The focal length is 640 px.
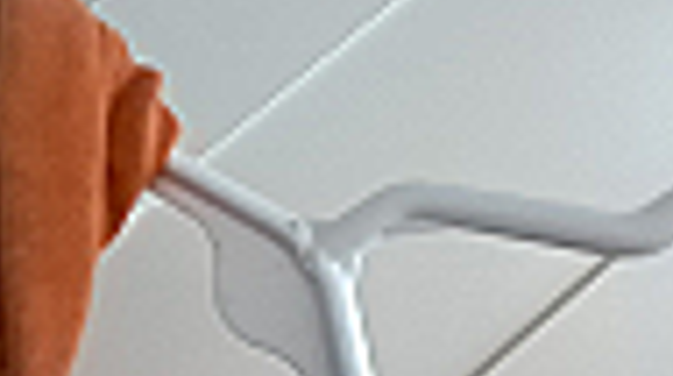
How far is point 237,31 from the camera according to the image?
1.273 ft

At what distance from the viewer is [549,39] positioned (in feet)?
1.413

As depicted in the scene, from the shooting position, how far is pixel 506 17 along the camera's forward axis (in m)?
0.424

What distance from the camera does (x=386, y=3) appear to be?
408mm

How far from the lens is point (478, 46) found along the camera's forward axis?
1.374 feet
